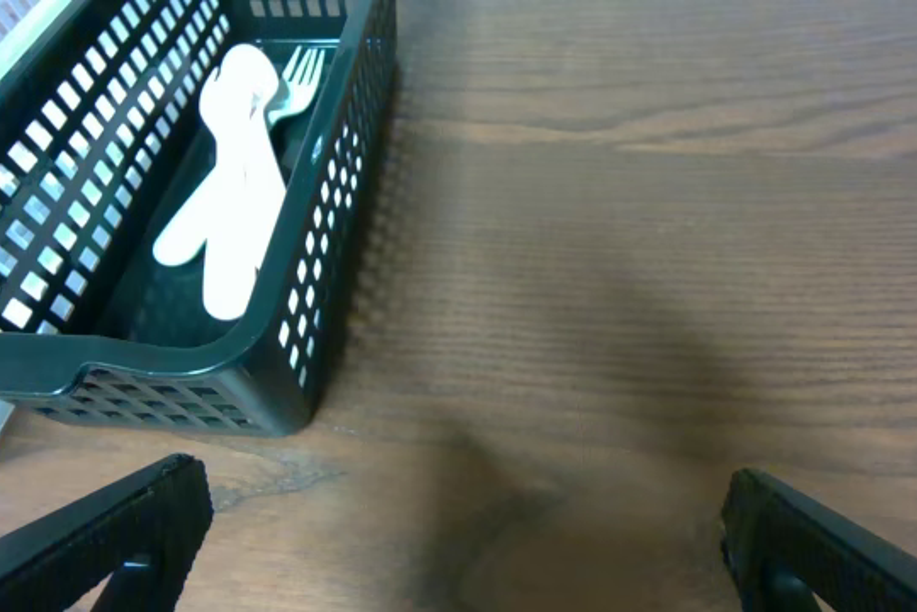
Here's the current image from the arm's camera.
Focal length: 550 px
(1) need the TCP aimed at the black basket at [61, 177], camera frame up or down?
Solution: up
(2) lateral offset of the black basket from the gripper fingers in centimetres? Just the number. Count left as positive.
Solution: 16.3
(3) how much further does the gripper need to advance to be level with the black basket
Use centimetres. Just the number.
Solution: 14.9
